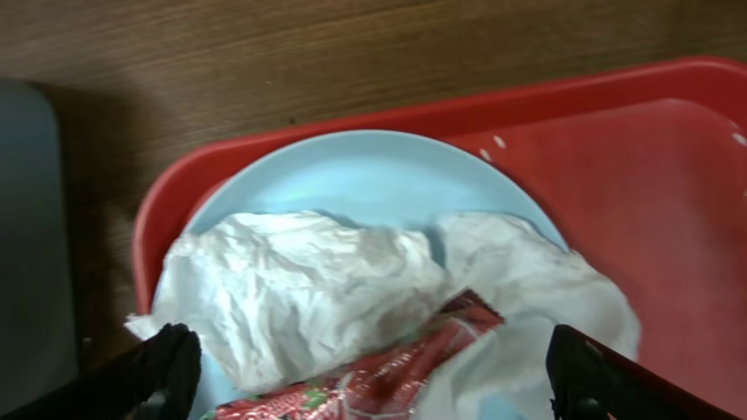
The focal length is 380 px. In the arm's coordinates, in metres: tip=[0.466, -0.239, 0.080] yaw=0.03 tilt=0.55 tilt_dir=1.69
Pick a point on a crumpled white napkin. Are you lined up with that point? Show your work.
Crumpled white napkin: at (292, 291)
Going straight down, the gripper lands at: (378, 306)
Offset right in the picture ≈ -0.037 m
Offset up in the picture ≈ 0.005 m
Picture right, in the arm's axes = (cos(yaw), sin(yaw)) = (cos(0.03), sin(0.03)) = (1.000, 0.030)
Picture up, in the arm's axes = (-sin(yaw), cos(yaw)) = (-0.030, 1.000)
Move = offset right × picture right + offset up × picture up = -0.037 × (1.000, 0.030) + 0.005 × (-0.030, 1.000) = (-0.037, 0.004) m
Goal = tip + move = (0.466, -0.239) + (-0.037, 0.004) = (0.429, -0.235) m
Distance to move = √((-0.037)² + 0.004²) = 0.037 m
Lined up (within 0.02 m)? 0.037 ≥ 0.02, so no
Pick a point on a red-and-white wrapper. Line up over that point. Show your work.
Red-and-white wrapper: at (385, 373)
Going straight down, the gripper lands at: (378, 306)
Offset right in the picture ≈ 0.003 m
Offset up in the picture ≈ -0.021 m
Picture right, in the arm's axes = (cos(yaw), sin(yaw)) = (cos(0.03), sin(0.03)) = (1.000, 0.030)
Picture up, in the arm's axes = (-sin(yaw), cos(yaw)) = (-0.030, 1.000)
Move = offset right × picture right + offset up × picture up = 0.003 × (1.000, 0.030) + (-0.021) × (-0.030, 1.000) = (0.004, -0.021) m
Goal = tip + move = (0.466, -0.239) + (0.004, -0.021) = (0.470, -0.260) m
Distance to move = √(0.004² + (-0.021)²) = 0.021 m
Lined up already (within 0.02 m)? 0.021 ≥ 0.02, so no
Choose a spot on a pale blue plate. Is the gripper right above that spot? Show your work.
Pale blue plate: at (349, 175)
Going straight down, the gripper lands at: (378, 306)
Offset right in the picture ≈ -0.013 m
Offset up in the picture ≈ 0.055 m
Picture right, in the arm's axes = (cos(yaw), sin(yaw)) = (cos(0.03), sin(0.03)) = (1.000, 0.030)
Picture up, in the arm's axes = (-sin(yaw), cos(yaw)) = (-0.030, 1.000)
Move = offset right × picture right + offset up × picture up = -0.013 × (1.000, 0.030) + 0.055 × (-0.030, 1.000) = (-0.015, 0.055) m
Goal = tip + move = (0.466, -0.239) + (-0.015, 0.055) = (0.451, -0.184) m
Distance to move = √((-0.015)² + 0.055²) = 0.057 m
Lined up (within 0.02 m)? 0.057 ≥ 0.02, so no
